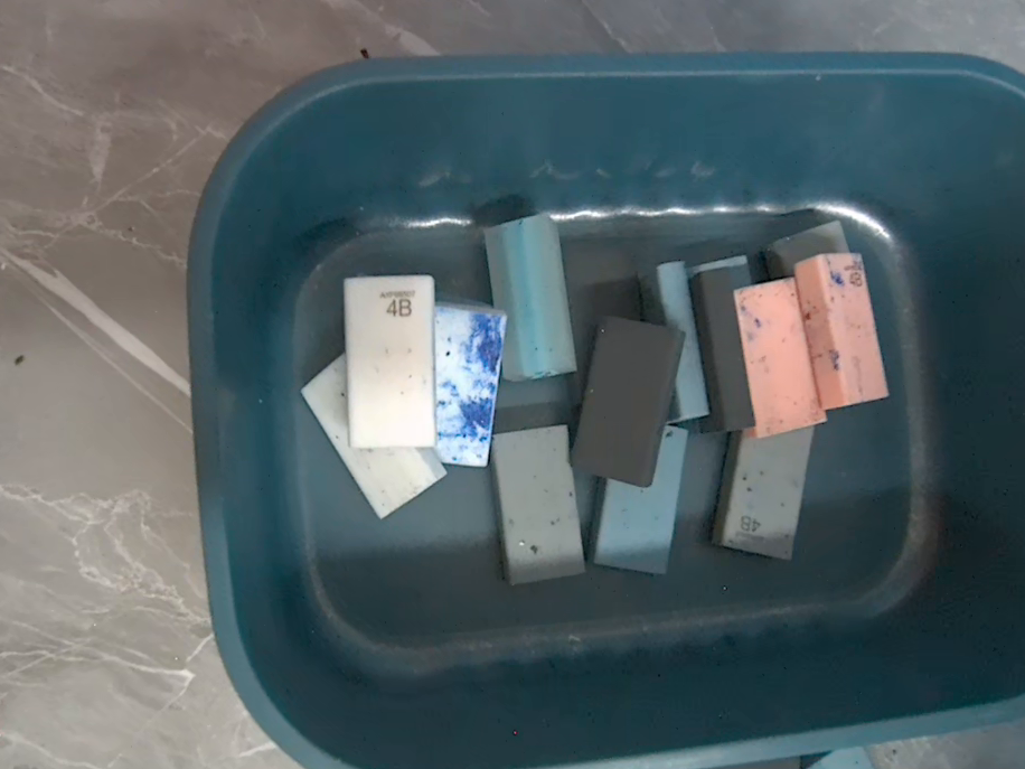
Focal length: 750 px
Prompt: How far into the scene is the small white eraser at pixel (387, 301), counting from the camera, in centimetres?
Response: It's about 20.5cm away.

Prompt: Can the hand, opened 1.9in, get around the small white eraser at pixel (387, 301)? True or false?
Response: true

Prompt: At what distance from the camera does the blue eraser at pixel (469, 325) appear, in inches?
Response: About 8.5in from the camera.

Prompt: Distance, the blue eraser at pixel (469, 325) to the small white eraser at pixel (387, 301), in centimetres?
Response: It's about 2.5cm.

